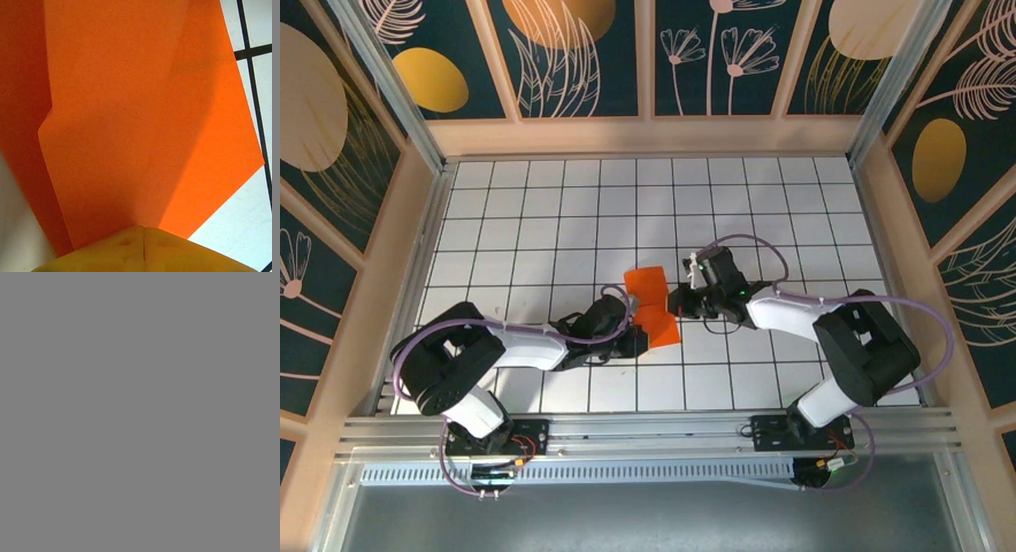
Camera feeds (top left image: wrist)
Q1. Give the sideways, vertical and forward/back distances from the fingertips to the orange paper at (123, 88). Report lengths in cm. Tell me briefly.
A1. 0.5 cm to the left, 4.6 cm up and 1.5 cm forward.

